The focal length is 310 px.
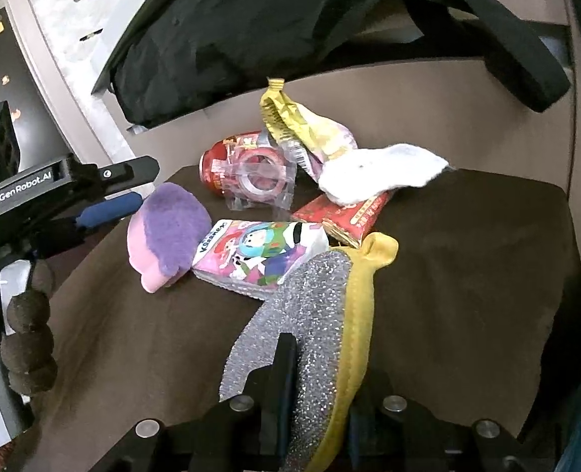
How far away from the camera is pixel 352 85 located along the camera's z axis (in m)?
0.242

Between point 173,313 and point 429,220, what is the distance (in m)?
0.203

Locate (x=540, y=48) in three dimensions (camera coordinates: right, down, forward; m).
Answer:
(0.128, -0.107, 0.101)

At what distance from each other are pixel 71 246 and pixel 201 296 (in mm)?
123

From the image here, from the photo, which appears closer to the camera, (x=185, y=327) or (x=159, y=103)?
(x=185, y=327)

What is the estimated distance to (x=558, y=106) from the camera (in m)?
0.130

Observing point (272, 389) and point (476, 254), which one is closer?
point (272, 389)

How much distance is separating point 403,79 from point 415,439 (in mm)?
233

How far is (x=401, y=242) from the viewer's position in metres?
0.188

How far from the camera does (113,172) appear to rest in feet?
0.546

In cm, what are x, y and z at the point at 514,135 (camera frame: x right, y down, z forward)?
(15.5, -7.6, 16.9)

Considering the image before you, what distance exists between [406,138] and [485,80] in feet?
0.297

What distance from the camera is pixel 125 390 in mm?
185

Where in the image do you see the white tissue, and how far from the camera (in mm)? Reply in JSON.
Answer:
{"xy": [380, 172], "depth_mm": 202}

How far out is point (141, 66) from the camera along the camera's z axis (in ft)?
1.355

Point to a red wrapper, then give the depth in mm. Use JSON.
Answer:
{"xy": [349, 217], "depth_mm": 205}

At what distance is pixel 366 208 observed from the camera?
20.6 centimetres

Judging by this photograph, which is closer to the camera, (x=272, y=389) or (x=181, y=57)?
(x=272, y=389)

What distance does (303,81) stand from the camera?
27.4 centimetres
